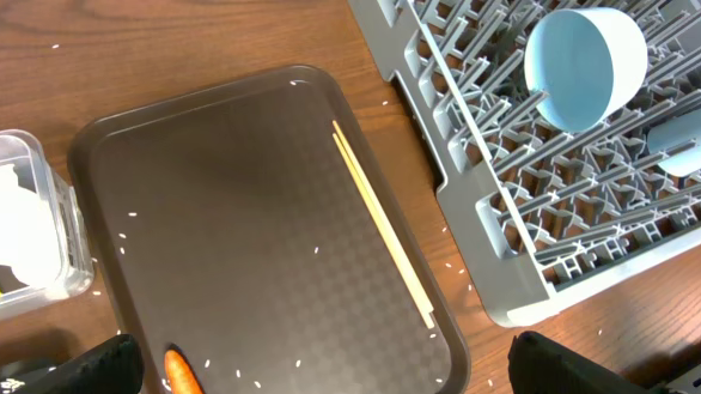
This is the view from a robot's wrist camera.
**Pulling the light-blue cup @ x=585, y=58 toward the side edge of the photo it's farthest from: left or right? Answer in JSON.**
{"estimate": "left"}

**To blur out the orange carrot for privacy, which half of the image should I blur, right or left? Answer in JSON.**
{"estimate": "left"}

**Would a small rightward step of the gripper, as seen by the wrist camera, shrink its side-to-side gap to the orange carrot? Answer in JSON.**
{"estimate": "no"}

